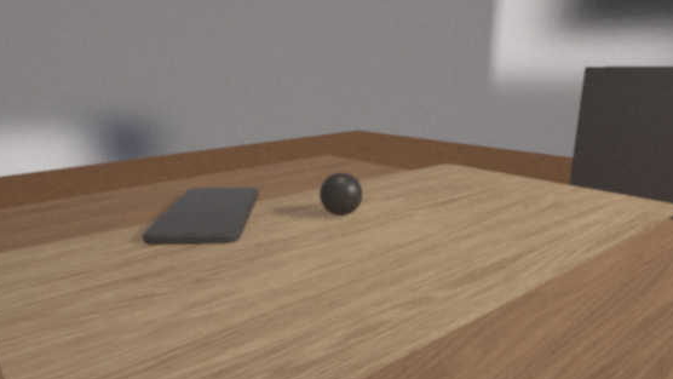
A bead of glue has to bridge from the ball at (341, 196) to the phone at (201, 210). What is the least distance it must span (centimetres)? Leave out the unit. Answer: 6.5
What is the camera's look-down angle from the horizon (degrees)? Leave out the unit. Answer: 14
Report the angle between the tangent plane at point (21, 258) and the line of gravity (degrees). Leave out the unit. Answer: 90
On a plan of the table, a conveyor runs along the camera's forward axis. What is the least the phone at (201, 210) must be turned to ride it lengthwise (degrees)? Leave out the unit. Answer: 2
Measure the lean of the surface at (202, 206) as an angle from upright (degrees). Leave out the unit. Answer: 90
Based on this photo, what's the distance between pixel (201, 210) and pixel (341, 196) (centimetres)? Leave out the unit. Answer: 12.9
